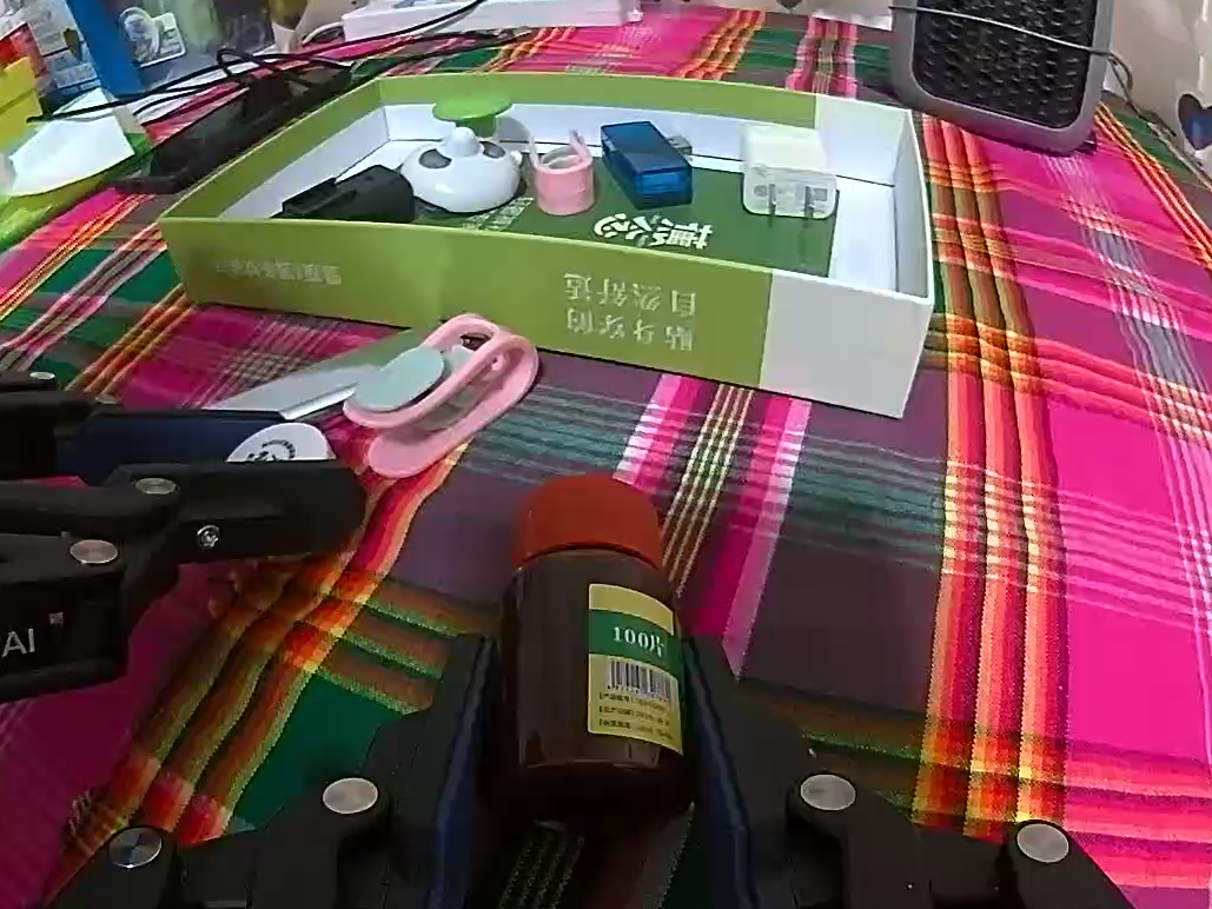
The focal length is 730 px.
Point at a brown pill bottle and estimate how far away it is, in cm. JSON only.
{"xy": [587, 712], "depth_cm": 9.2}
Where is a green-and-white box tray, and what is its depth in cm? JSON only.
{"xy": [842, 334], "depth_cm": 15.6}
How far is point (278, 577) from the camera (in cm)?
14.8
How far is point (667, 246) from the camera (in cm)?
22.6
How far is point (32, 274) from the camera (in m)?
0.284
